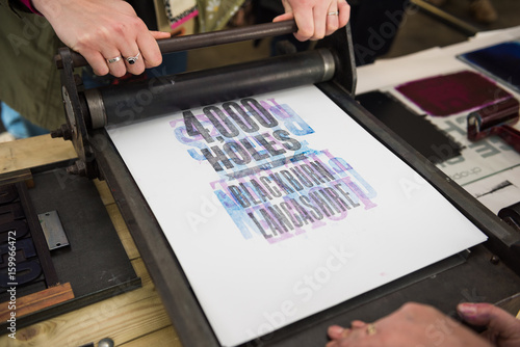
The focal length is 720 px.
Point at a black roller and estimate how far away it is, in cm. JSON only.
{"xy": [206, 86], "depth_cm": 102.2}
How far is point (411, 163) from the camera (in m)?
0.976
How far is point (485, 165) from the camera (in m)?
1.139
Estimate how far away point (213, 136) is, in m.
0.990
